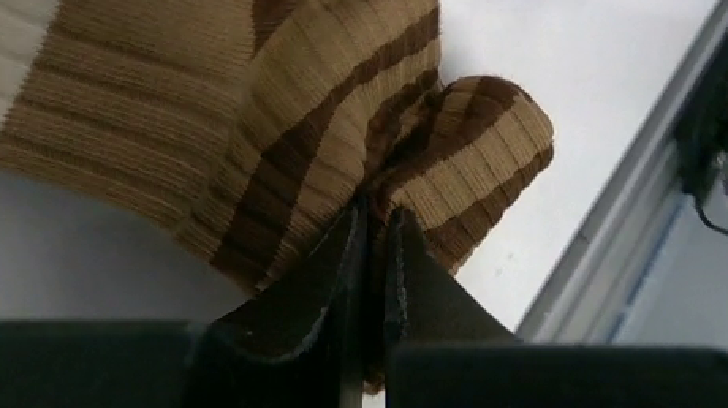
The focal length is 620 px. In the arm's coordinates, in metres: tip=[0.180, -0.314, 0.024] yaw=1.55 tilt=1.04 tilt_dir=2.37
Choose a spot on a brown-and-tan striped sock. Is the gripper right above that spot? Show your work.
Brown-and-tan striped sock: at (299, 111)
Spot straight below the gripper: (334, 205)
Offset right in the image ≈ -0.024 m
Offset up in the image ≈ 0.029 m
Image right, in the arm's axes = (cos(yaw), sin(yaw)) = (cos(1.55), sin(1.55)) = (0.021, 1.000)
Image up, in the arm's axes = (-sin(yaw), cos(yaw)) = (-1.000, 0.021)
Move = offset right × image right + offset up × image up = -0.024 × (0.021, 1.000) + 0.029 × (-1.000, 0.021) = (-0.030, -0.023) m
Target = tip + move = (0.180, -0.314) + (-0.030, -0.023) = (0.150, -0.337) m
Length of the move = √((-0.030)² + (-0.023)²) = 0.038 m
Lined up (within 0.02 m)? 0.038 ≥ 0.02, so no
